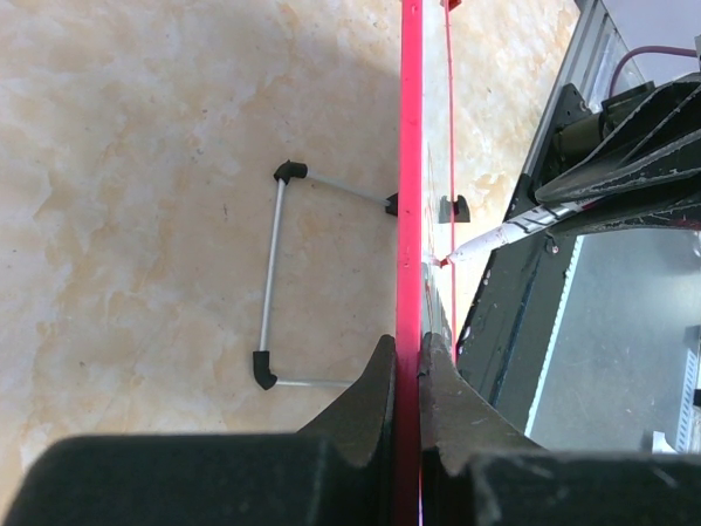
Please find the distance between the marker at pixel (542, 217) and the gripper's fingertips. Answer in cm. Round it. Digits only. 11
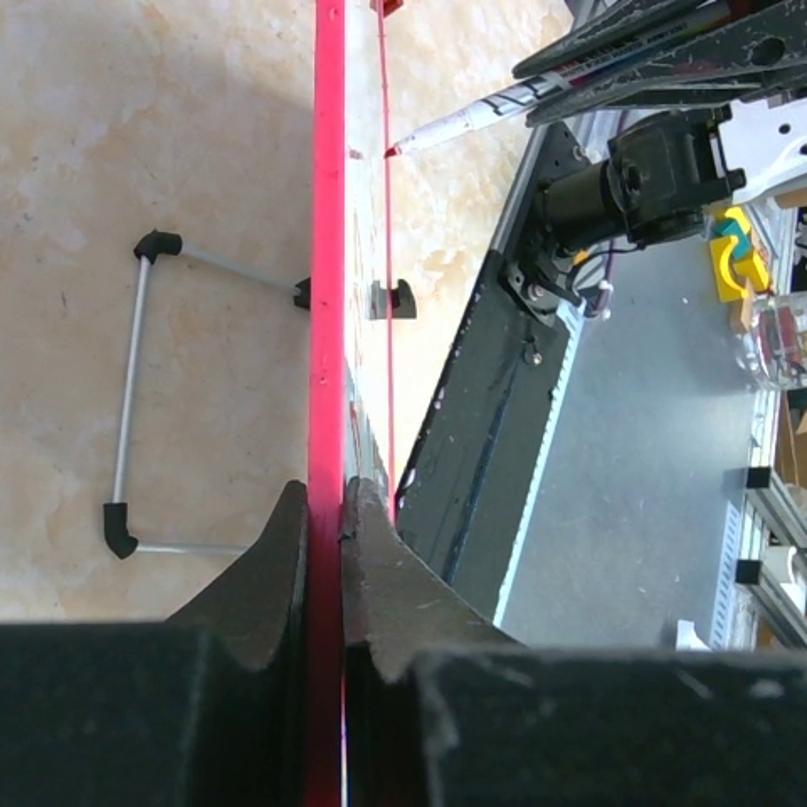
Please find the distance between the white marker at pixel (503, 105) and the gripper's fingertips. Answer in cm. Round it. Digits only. 18
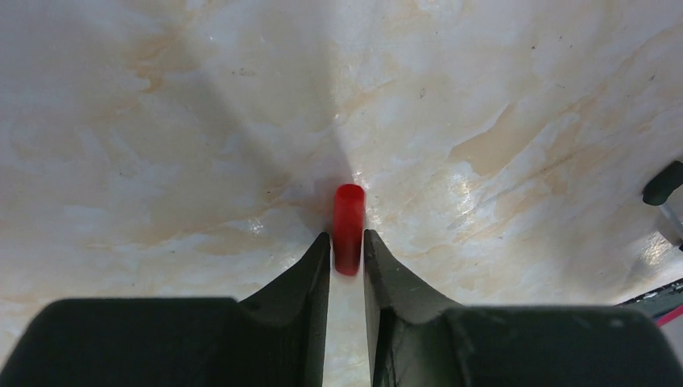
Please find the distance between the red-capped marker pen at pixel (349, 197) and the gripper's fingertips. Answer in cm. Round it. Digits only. 3
